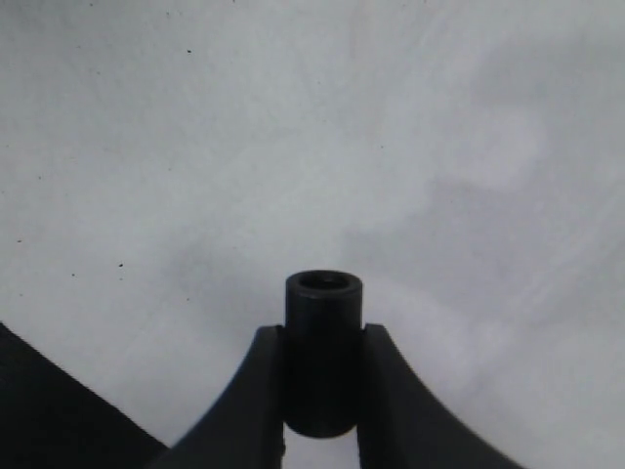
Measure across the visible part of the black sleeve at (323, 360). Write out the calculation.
Physical span ≈ 3.9 cm
Edges: (323, 270), (323, 438)
Span in pixels = 438 − 270 = 168 px
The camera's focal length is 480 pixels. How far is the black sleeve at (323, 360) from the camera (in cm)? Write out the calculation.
Distance from the camera = focal length × physical span / span in pixels = 480 × 3.9 / 168 = 11.1 cm
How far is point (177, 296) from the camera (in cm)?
23.6
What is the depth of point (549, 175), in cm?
23.1
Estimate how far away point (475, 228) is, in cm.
23.4
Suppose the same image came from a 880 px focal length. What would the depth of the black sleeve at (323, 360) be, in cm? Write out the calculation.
Distance from the camera = focal length × physical span / span in pixels = 880 × 3.9 / 168 = 20.4 cm
